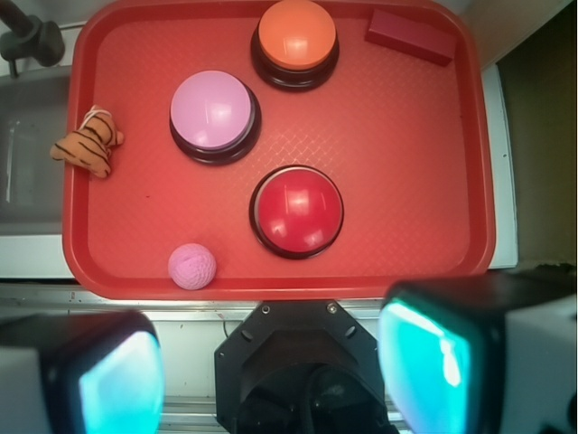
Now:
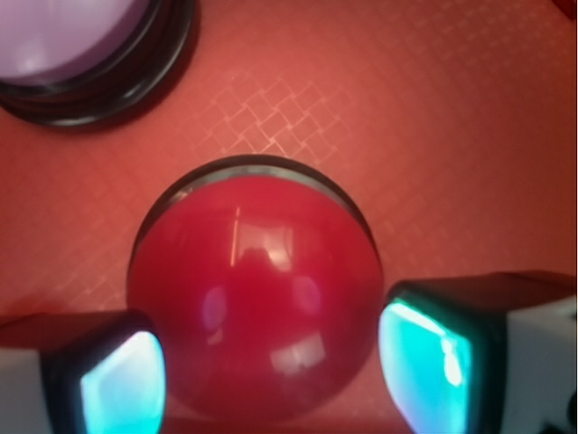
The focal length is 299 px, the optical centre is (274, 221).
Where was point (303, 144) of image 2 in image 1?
[307, 159]
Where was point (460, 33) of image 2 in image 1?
[366, 104]
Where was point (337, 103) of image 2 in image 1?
[318, 142]
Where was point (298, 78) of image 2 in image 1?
[302, 134]
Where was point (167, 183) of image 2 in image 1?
[257, 180]
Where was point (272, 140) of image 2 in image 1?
[295, 159]
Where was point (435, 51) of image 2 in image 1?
[356, 114]
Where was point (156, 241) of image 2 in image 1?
[265, 193]
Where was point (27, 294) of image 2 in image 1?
[203, 231]
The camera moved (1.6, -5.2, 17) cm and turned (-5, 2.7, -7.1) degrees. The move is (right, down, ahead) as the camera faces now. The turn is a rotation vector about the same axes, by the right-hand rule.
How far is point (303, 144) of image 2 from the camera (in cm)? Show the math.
Same point in image 1: (307, 159)
Lens distortion: small
Corrected for the turn = (307, 159) rotated by (5, -2.7, 7.1) degrees = (303, 135)
Shift in y = 135 - 144 = -9 px, too small to triangulate
Depth by eye: about 11.1 cm
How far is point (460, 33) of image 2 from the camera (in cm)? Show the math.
Same point in image 1: (366, 104)
Lens distortion: too large to triangulate
Depth by eye: about 11.4 cm
